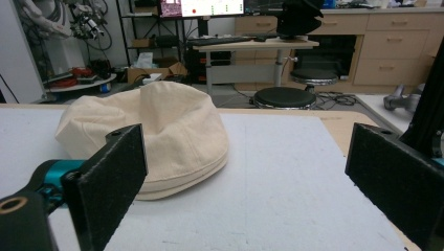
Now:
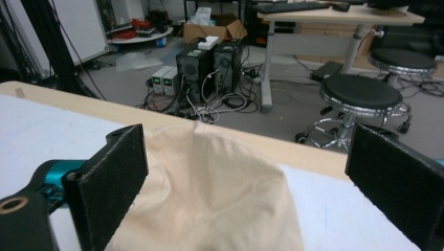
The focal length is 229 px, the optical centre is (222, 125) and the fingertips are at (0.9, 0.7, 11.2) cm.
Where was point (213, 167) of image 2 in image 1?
[157, 103]
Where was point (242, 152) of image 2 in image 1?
[177, 86]
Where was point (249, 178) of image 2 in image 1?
[185, 104]
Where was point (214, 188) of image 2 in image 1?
[160, 117]
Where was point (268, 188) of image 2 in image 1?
[200, 106]
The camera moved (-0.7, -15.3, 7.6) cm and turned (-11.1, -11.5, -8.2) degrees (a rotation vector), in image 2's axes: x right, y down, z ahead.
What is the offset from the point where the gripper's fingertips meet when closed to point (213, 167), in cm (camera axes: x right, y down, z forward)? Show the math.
Same point in image 1: (157, 103)
Lens distortion: small
Without the rotation = (157, 103) rotated by (11.1, 11.5, 8.2) degrees = (210, 52)
Disparity in y = 52 - 167 = -115 px
Pixels from centre = 52 - 125 = -73 px
Depth = (focal length · move down - pixels from centre · move ahead) / disparity = (229 · (-15.3) - (-73) · 7.6) / (-115) = (-3503.7 - (-554.8)) / (-115) = -2948.9 / (-115) = 25.6 cm
Right of the camera = (x - centre x) · depth / focal length = (213 - 222) · 25.6 / 229 = -1.0 cm
Down from the camera = (y - centre y) · depth / focal length = (167 - 125) · 25.6 / 229 = 4.7 cm
From the fingertips = (right, down, depth) - fingertips = (-1.0, 4.7, 25.6) - (0.9, 0.7, 11.2) = (-1.9, 4.0, 14.4) cm
Would the fingertips close on that exact spot? no
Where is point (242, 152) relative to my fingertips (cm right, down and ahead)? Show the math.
Same point in image 1: (177, 86)
Lens distortion: small
Without the rotation = (177, 86) rotated by (11.1, 11.5, 8.2) degrees = (232, 36)
Disparity in y = 36 - 152 = -116 px
Pixels from centre = 36 - 125 = -89 px
Depth = (focal length · move down - pixels from centre · move ahead) / disparity = (229 · (-15.3) - (-89) · 7.6) / (-116) = (-3503.7 - (-676.4)) / (-116) = -2827.3 / (-116) = 24.4 cm
Right of the camera = (x - centre x) · depth / focal length = (242 - 222) · 24.4 / 229 = 2.1 cm
Down from the camera = (y - centre y) · depth / focal length = (152 - 125) · 24.4 / 229 = 2.9 cm
From the fingertips = (right, down, depth) - fingertips = (2.1, 2.9, 24.4) - (0.9, 0.7, 11.2) = (1.2, 2.2, 13.2) cm
Would the fingertips close on that exact spot? no
